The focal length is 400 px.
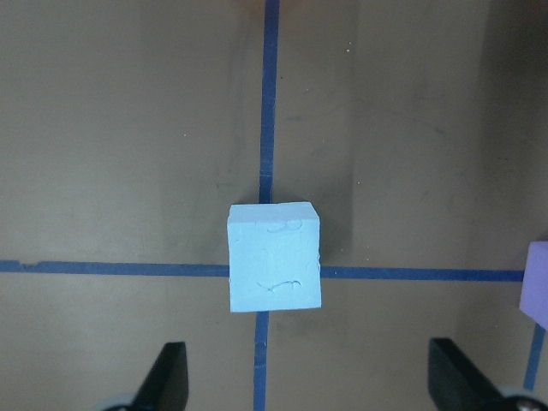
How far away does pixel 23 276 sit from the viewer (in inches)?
12.19

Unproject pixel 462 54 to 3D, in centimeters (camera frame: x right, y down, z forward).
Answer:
(13.5, -10.9, 28.7)

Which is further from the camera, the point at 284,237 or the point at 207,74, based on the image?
the point at 207,74

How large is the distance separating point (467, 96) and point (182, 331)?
28.6cm

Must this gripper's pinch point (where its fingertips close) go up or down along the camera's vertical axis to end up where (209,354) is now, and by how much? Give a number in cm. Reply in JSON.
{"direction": "down", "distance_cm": 6.6}

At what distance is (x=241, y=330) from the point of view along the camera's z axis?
0.33m

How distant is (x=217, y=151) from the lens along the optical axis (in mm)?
295

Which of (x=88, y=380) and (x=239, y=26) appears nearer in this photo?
(x=239, y=26)

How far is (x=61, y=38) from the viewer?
274 mm

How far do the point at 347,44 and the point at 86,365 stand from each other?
1.065ft

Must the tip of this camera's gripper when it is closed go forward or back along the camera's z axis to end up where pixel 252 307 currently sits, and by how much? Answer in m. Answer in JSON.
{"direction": "forward", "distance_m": 0.100}

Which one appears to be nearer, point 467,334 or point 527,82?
point 527,82

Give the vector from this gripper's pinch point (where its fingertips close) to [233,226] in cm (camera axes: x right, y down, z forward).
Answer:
(-3.8, -4.5, 8.9)

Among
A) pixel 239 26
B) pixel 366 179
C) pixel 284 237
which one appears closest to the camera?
pixel 284 237

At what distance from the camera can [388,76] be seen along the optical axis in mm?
288

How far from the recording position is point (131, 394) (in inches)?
13.19

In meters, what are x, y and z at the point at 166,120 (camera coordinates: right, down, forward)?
(-0.079, -0.062, 0.289)

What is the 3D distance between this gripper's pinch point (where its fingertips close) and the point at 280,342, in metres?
0.18

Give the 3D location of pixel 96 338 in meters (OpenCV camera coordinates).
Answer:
(-0.146, 0.108, 0.323)

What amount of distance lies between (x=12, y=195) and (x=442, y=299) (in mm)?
346

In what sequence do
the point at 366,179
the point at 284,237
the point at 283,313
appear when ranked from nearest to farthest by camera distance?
the point at 284,237, the point at 366,179, the point at 283,313

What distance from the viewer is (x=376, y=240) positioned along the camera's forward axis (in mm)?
315

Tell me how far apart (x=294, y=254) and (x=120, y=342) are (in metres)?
0.17

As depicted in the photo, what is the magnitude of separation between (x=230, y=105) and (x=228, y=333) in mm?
182

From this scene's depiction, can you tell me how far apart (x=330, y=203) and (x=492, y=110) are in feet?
0.45

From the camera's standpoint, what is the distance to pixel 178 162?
11.64 inches

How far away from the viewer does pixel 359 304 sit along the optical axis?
1.070 feet
